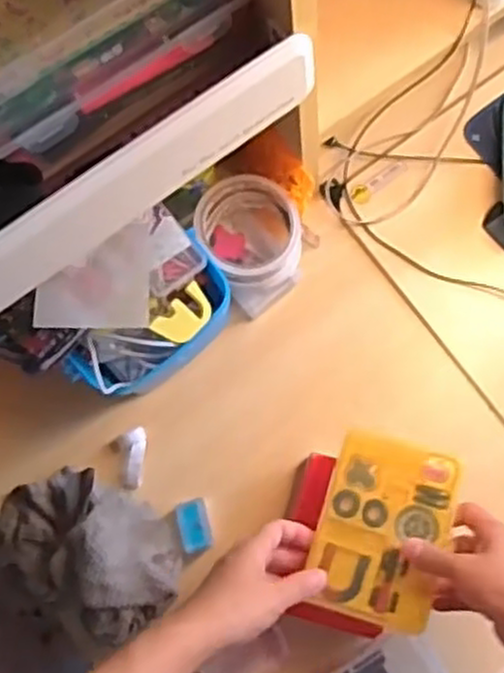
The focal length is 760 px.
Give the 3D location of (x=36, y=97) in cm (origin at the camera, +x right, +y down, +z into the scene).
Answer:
(-12.0, -13.6, 44.4)

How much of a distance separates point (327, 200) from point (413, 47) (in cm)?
16.2

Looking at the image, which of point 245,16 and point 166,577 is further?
point 166,577

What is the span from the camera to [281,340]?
28.21 inches

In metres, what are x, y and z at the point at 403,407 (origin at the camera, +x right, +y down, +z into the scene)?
(0.144, 0.066, 0.698)

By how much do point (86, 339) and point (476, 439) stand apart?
13.88 inches

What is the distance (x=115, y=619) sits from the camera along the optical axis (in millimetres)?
643

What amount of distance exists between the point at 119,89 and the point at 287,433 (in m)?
0.360

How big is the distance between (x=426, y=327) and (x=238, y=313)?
0.178 metres

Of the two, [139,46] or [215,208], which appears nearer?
[139,46]

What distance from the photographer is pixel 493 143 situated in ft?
2.365

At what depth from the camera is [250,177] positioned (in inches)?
26.96

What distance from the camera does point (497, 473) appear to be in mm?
669

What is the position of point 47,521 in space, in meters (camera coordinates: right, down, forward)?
(-0.175, 0.160, 0.694)

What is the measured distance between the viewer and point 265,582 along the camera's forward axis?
1.718 ft

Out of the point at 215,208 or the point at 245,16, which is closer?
the point at 245,16

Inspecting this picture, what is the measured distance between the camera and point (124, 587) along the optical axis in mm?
645

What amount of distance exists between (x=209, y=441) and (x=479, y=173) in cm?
36.3

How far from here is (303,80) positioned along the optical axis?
484mm

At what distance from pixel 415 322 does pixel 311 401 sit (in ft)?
0.406

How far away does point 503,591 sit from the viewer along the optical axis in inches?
19.25
